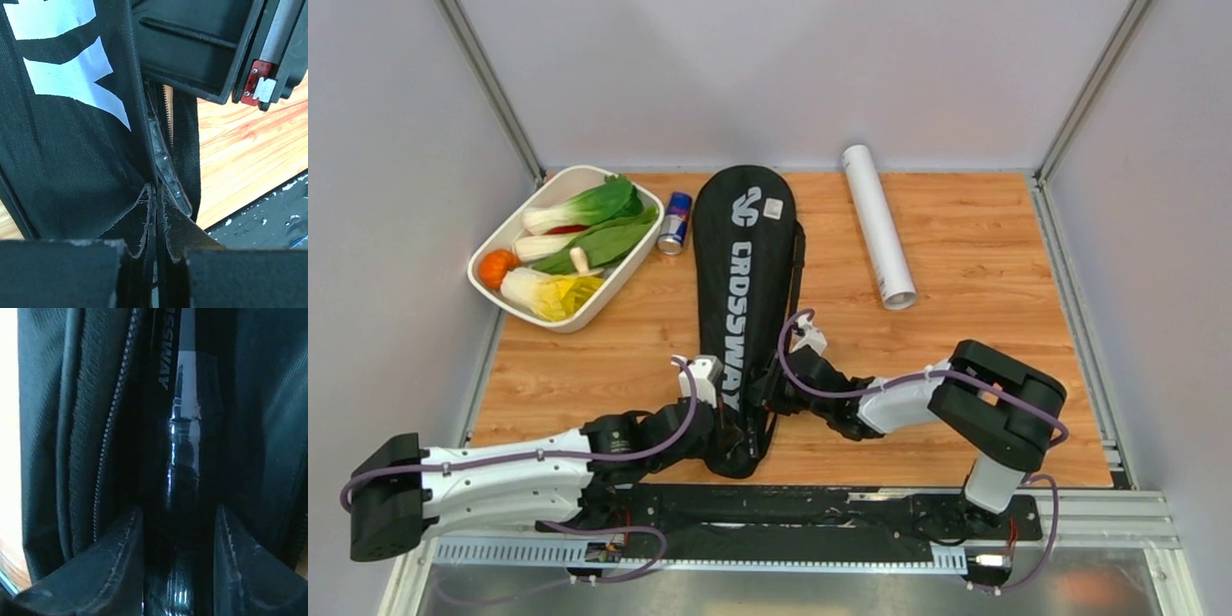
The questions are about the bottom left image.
Report the depth value at the spot at pixel (172, 326). In m, please.
Approx. 0.114 m

Determine whether the spot at pixel (131, 330) or the glossy black racket handle at (182, 427) is closer to the camera.
The spot at pixel (131, 330)

What's the as-the-crow-flies distance from the spot at pixel (32, 464) to the glossy black racket handle at (182, 427) in m?
Approx. 0.044 m

what is distance of the spot at pixel (225, 588) to the camera
In m, please.
Approx. 0.086 m

What's the straight distance from the spot at pixel (251, 540) over to the spot at pixel (123, 405) in m?
Approx. 0.047 m

